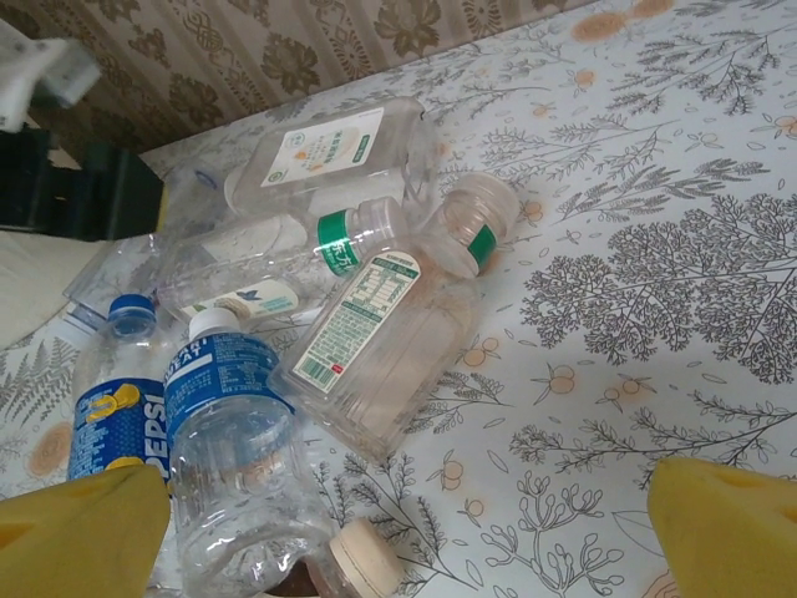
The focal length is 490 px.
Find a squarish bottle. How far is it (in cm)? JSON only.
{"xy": [366, 364], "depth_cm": 21.7}
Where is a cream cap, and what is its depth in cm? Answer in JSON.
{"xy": [364, 555], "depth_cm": 19.2}
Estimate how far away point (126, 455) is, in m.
0.245
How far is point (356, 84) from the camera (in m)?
0.492
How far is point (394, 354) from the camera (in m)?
0.222
